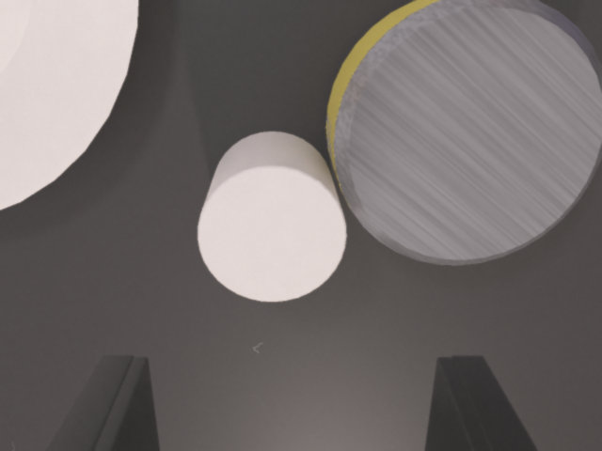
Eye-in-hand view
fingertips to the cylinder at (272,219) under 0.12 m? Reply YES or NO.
YES.
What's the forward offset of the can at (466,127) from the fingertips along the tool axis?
About 0.086 m.
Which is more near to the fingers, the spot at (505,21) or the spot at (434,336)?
The spot at (505,21).
